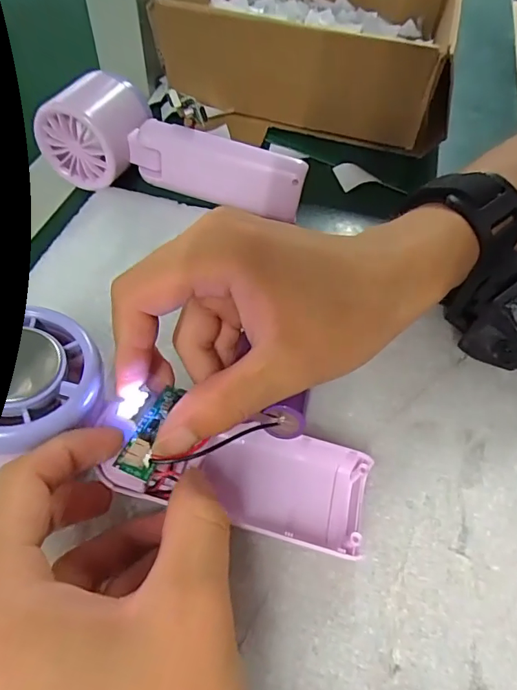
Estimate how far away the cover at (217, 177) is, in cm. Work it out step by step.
Edges: (128, 141), (302, 191)
Physical size ~ 11.2 cm
Size in pixels = sqrt((302 - 128)**2 + (191 - 141)**2) = 181 px
Focal length ~ 470 px
Distance from the camera = focal length * physical size / size in pixels = 470 * 11.2 / 181 = 29.1 cm
